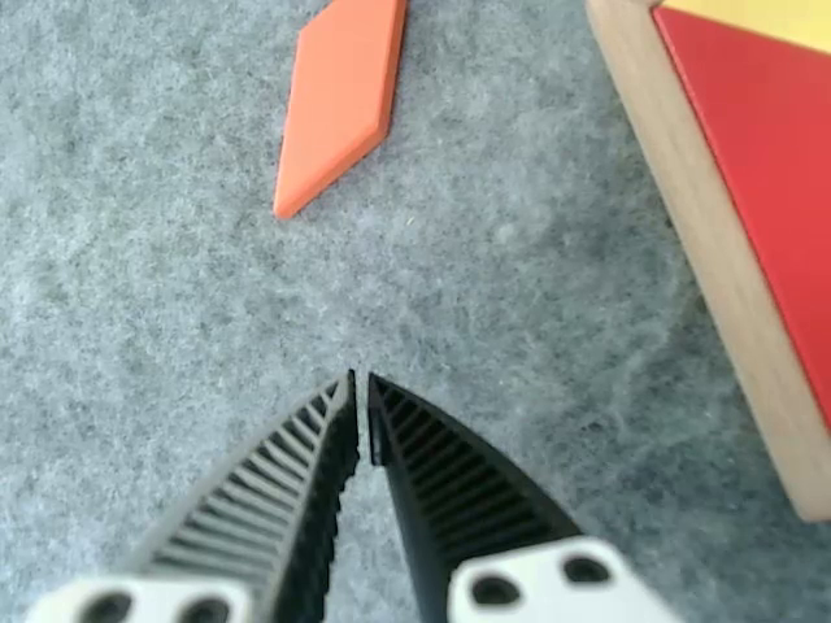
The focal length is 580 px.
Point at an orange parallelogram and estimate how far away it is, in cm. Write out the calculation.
Pixel: (340, 92)
Opposite edges: (288, 100), (391, 116)
Size in the image = √((391 - 288)² + (116 - 100)²) = 104 px
Physical size ≈ 2.7 cm
Depth = focal length × physical size / size in the image = 580 × 2.7 / 104 = 15.1 cm
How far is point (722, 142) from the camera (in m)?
0.119
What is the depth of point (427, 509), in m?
0.093
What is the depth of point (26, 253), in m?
0.178
